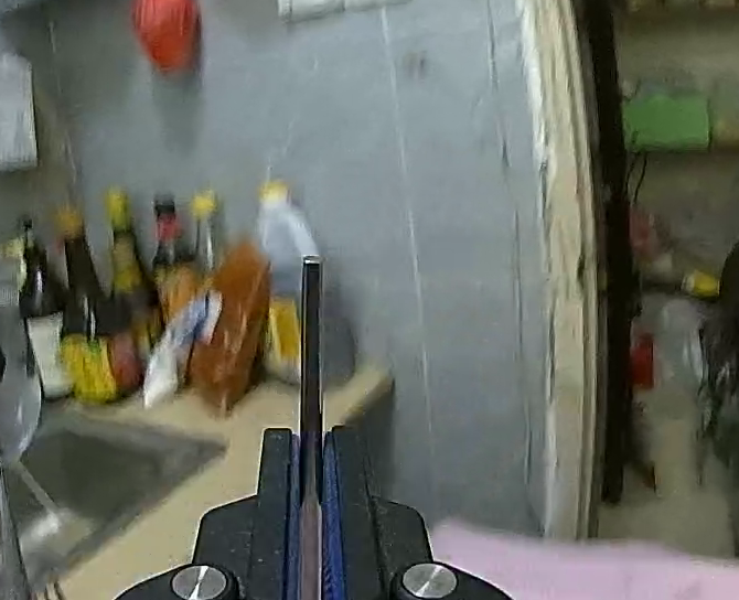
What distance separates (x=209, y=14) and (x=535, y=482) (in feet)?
2.447

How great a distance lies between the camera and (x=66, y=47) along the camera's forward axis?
944mm

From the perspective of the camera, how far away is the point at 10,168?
0.907 m

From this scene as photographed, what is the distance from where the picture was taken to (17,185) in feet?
3.019

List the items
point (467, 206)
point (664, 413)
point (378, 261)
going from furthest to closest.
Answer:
point (664, 413) > point (378, 261) > point (467, 206)

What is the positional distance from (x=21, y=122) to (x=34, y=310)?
0.889 ft

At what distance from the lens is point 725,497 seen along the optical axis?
1.577 m

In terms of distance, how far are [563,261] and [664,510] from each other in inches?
46.53

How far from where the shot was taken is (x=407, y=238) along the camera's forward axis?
812 mm

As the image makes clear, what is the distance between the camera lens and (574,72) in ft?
2.286

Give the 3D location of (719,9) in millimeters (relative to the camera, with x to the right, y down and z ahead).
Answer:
(1006, -794, 1601)

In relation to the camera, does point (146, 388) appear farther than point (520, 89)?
Yes

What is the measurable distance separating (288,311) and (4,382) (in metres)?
0.566

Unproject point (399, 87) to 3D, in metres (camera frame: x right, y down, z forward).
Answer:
(0.038, -0.243, 0.754)

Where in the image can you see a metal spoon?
[311, 371]

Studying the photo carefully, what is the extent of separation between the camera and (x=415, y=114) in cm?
75.8

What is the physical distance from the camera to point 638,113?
1.676 m

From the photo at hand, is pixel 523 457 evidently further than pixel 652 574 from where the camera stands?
Yes
